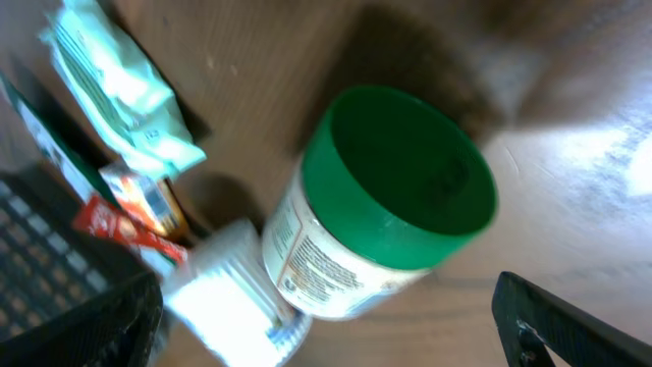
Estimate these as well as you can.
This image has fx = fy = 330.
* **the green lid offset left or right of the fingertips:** right: 2.2 cm
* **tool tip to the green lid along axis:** 1.5 cm
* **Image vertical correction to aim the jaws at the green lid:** up
